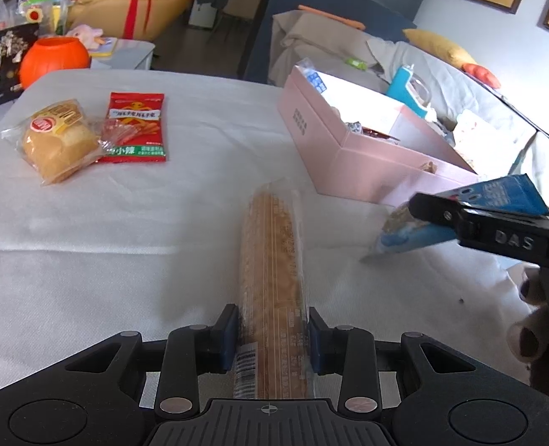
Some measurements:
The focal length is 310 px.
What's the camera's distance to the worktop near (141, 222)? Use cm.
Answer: 19.2
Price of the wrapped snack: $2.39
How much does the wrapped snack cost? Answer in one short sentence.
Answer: The wrapped snack costs $2.39.
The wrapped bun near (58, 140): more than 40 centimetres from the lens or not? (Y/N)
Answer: N
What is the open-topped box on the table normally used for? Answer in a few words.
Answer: Holding small items
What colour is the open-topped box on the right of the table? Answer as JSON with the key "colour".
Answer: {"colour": "pink"}
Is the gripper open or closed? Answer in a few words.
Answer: Closed on a packet
